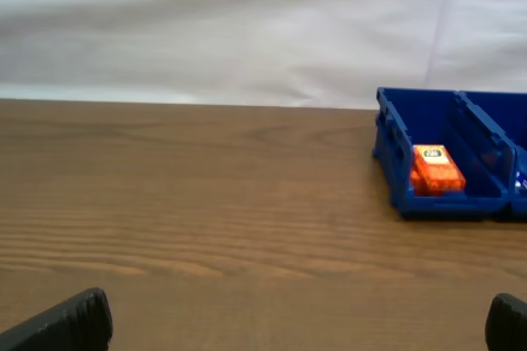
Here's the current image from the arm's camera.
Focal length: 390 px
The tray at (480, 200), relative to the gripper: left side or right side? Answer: right
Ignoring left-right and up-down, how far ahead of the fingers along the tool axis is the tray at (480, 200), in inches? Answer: 9.8
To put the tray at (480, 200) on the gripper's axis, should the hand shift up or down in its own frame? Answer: down
